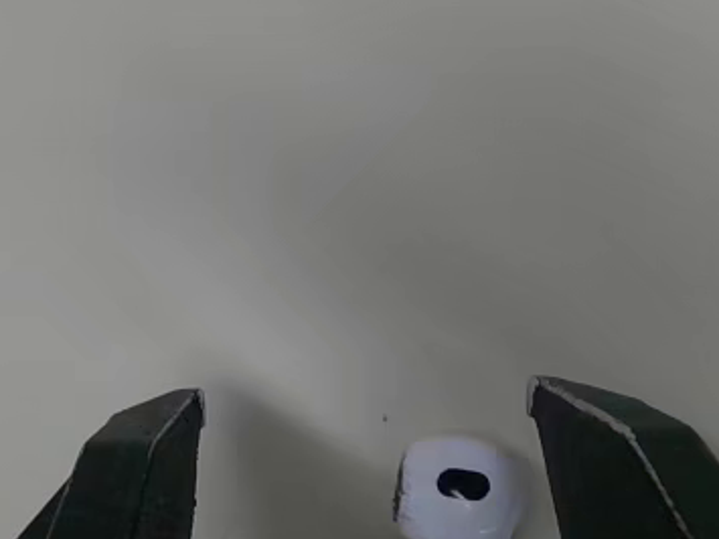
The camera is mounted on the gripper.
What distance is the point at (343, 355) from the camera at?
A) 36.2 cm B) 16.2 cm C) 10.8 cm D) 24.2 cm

C)

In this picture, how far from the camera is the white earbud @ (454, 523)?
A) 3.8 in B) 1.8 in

A)

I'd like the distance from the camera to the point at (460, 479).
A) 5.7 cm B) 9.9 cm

B)

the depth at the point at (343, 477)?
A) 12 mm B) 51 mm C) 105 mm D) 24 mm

C)

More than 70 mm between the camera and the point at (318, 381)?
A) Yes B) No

A)

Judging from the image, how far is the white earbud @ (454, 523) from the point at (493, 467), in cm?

0.9 cm

